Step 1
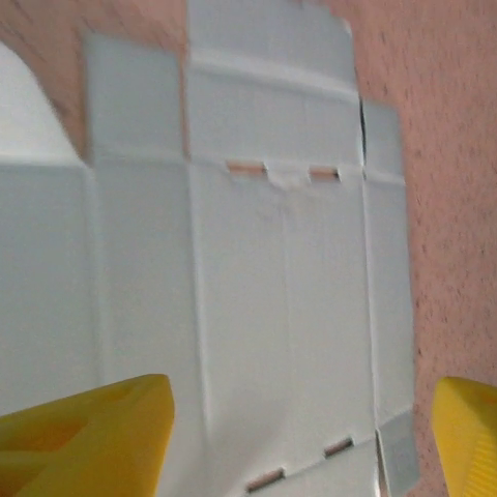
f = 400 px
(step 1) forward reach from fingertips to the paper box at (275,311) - 4 inches
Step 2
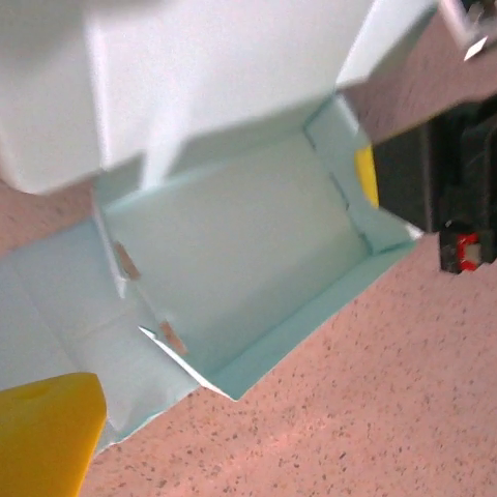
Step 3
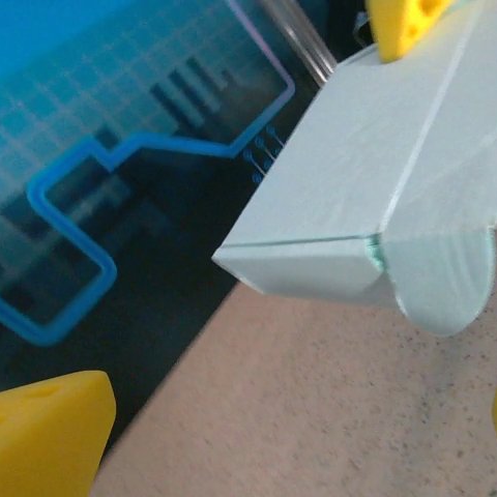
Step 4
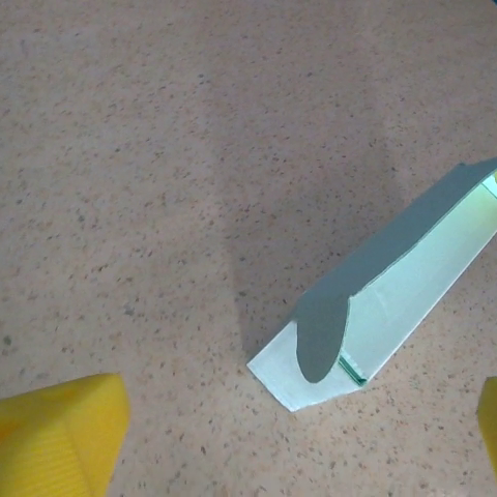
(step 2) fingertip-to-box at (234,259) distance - 6 inches
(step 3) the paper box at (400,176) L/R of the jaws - right
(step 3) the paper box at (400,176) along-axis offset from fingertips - 3 inches
